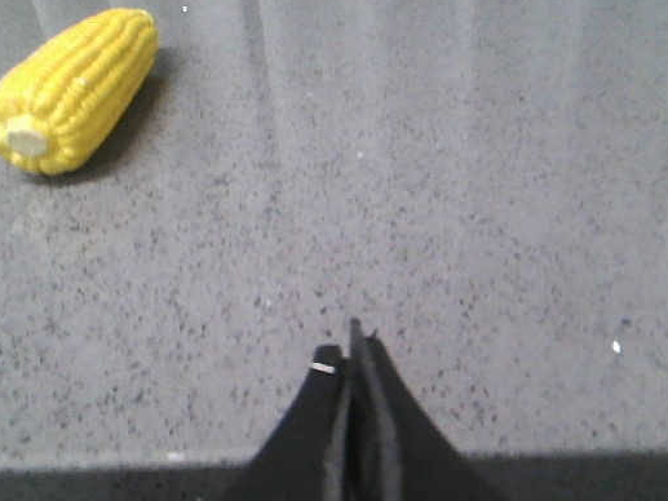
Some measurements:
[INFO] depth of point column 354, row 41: 43.1 cm
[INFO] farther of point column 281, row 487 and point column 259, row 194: Point column 259, row 194
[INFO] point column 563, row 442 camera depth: 17.0 cm
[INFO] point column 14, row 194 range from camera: 29.2 cm
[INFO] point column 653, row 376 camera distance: 18.5 cm
